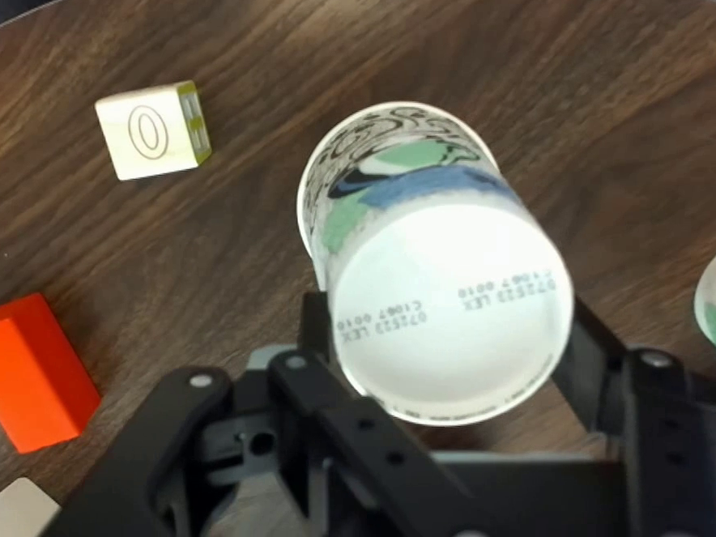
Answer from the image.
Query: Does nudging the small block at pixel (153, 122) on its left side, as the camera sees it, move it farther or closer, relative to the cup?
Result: Closer
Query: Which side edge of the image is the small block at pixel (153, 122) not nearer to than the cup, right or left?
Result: Right
